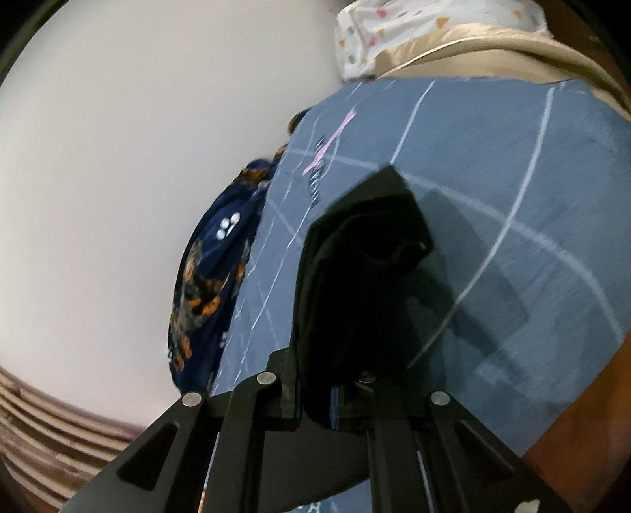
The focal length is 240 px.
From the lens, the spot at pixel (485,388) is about 9.0 centimeters away.
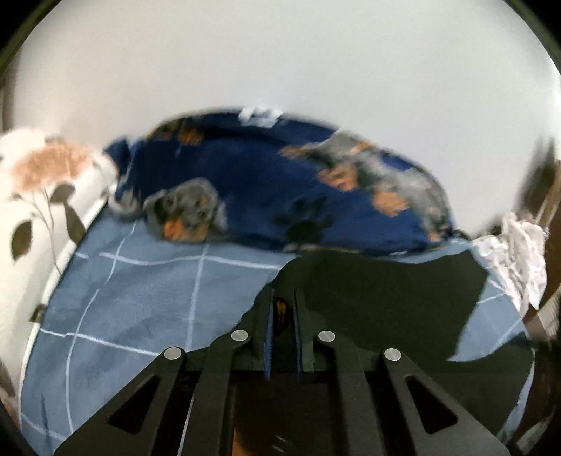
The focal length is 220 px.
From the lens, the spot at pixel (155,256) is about 24.2 centimeters away.
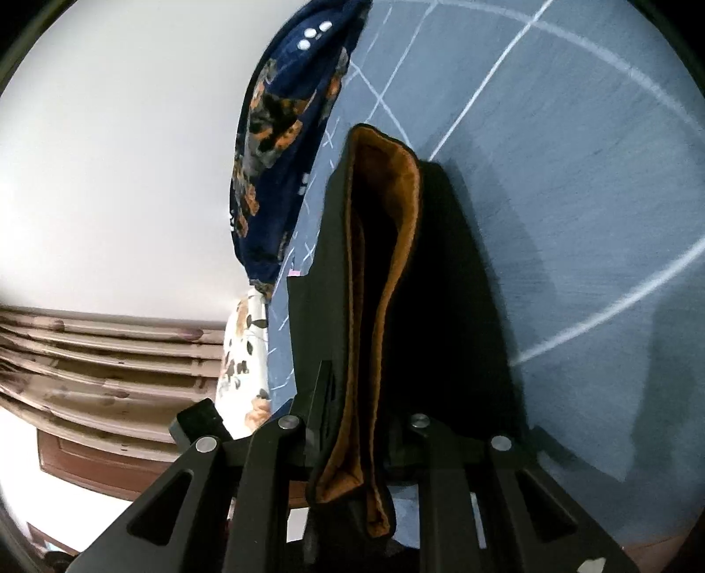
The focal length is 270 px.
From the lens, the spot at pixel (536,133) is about 7.8 centimeters away.
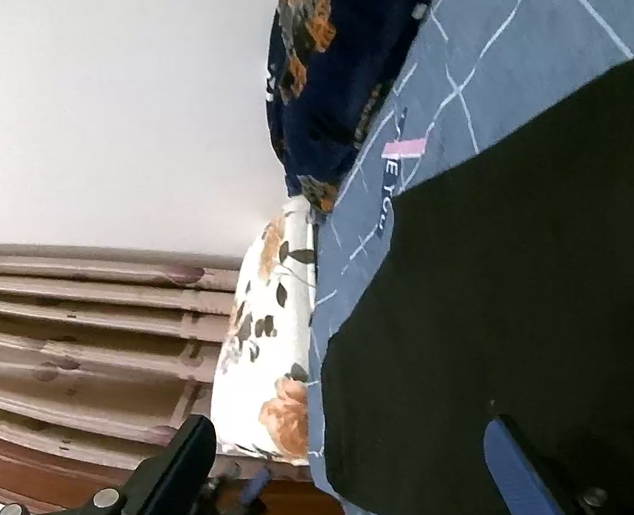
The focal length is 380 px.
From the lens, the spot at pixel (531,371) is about 14.1 centimeters away.
